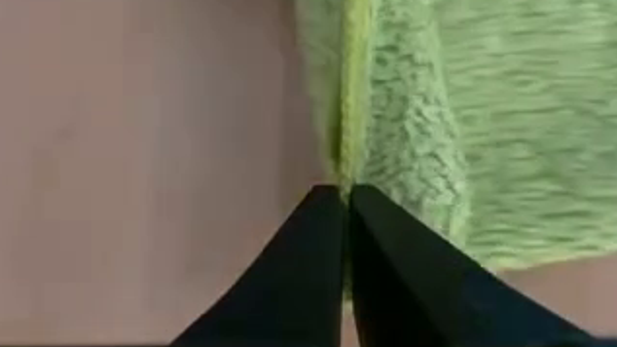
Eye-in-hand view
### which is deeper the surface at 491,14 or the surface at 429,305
surface at 491,14

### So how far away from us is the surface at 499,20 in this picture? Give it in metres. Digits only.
0.136

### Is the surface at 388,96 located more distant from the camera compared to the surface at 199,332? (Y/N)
Y

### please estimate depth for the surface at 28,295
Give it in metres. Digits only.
0.150

